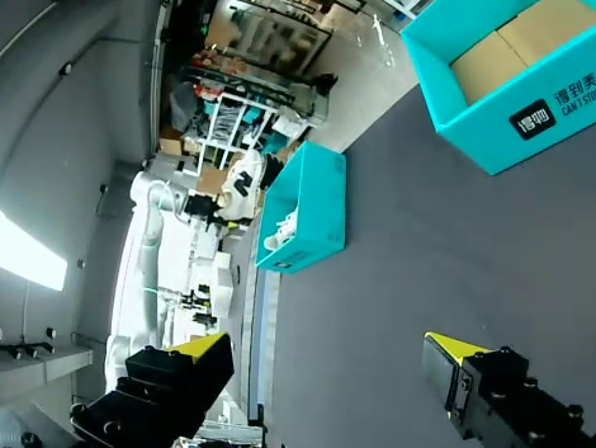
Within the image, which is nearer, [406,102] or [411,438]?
[411,438]

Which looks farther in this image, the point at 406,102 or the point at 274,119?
the point at 274,119

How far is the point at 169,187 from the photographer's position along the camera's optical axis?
0.772 meters

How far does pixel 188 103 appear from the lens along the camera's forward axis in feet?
9.889

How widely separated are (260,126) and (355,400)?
3.824 m

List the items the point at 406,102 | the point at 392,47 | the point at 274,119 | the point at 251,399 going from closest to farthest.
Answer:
the point at 406,102 → the point at 251,399 → the point at 392,47 → the point at 274,119

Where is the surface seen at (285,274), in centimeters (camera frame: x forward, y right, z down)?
(102.0, -4.8, 19.6)

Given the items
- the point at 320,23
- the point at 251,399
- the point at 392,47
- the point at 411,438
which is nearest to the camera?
the point at 411,438

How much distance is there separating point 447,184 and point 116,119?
491.9 centimetres

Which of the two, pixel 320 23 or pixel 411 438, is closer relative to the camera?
pixel 411 438

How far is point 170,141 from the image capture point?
4.472 metres

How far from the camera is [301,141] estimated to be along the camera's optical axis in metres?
3.976

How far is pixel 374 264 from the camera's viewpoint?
21.38 inches

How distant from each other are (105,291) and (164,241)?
1.523 meters

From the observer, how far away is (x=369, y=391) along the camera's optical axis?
1.454ft

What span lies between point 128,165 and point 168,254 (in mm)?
2144

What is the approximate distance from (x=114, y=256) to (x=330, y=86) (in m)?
4.698

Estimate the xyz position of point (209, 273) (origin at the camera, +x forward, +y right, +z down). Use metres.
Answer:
(4.303, -1.508, 0.815)

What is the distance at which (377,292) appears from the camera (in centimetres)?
51.1

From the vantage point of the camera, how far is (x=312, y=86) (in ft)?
11.514

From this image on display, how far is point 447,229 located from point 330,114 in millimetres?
3237

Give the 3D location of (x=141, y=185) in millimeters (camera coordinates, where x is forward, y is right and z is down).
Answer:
(729, -494, -124)

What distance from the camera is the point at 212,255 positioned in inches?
182.46
